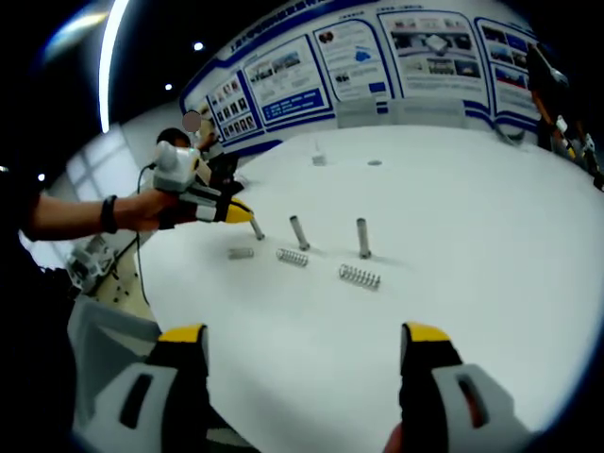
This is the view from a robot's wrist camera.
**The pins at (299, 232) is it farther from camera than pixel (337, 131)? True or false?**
False

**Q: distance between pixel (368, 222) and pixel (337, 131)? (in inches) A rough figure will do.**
34 inches

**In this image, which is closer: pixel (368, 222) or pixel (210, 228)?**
Pixel (368, 222)

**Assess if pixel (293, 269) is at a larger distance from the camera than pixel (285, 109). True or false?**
False

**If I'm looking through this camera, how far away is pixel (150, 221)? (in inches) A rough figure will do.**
10 inches

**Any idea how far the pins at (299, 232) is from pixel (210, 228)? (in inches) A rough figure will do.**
12 inches

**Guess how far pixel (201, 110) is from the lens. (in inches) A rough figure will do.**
120 inches

